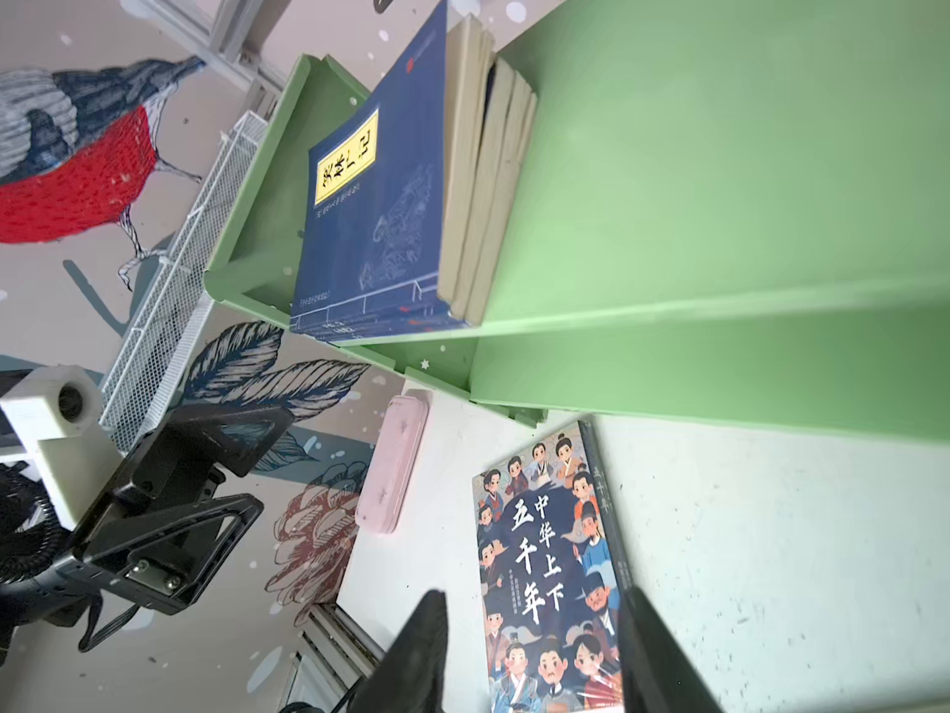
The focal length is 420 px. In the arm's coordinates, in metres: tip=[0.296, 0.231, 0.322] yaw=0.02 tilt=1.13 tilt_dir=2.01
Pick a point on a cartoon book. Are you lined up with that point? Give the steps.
Cartoon book: at (545, 568)
Going straight down, the gripper lands at: (814, 609)
Offset right in the image ≈ -0.222 m
Offset up in the image ≈ 0.036 m
Image right, in the arm's axes = (cos(yaw), sin(yaw)) = (cos(0.02), sin(0.02)) = (1.000, 0.020)
Image up, in the arm's axes = (-sin(yaw), cos(yaw)) = (-0.020, 1.000)
Move = offset right · image right + offset up · image up = -0.222 · (1.000, 0.020) + 0.036 · (-0.020, 1.000) = (-0.223, 0.032) m
Goal = tip + move = (0.296, 0.231) + (-0.223, 0.032) = (0.073, 0.263) m
Length of the move = √((-0.223)² + 0.032²) = 0.225 m
Lined up (within 0.02 m)? 0.225 ≥ 0.02, so no
